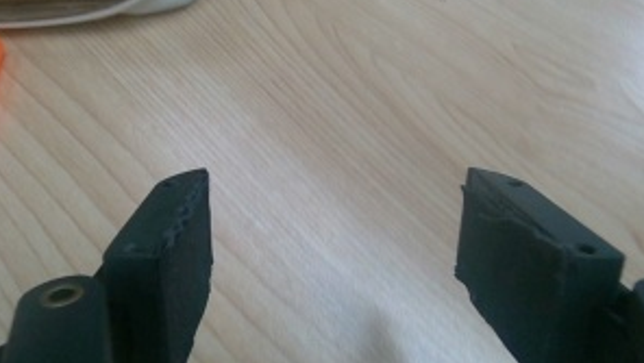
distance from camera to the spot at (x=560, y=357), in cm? 7.5 cm.
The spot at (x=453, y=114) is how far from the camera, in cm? 18.9 cm.
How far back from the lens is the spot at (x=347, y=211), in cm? 16.5 cm.
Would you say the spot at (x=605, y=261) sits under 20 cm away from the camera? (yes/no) Yes.
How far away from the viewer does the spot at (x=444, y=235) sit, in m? 0.164 m.
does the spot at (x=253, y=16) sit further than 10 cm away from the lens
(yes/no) Yes.
